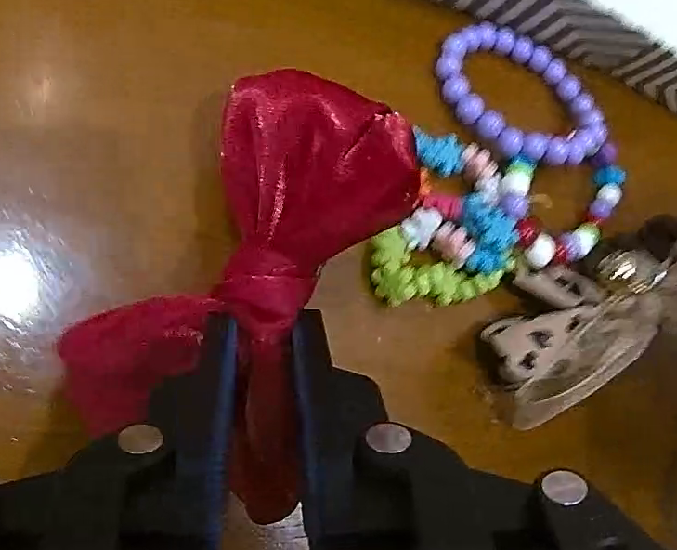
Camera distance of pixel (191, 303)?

12.7 cm

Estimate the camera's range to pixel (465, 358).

17.9 cm

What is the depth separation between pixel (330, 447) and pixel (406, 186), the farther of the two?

3.9 cm

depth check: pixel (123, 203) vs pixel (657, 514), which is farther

pixel (657, 514)

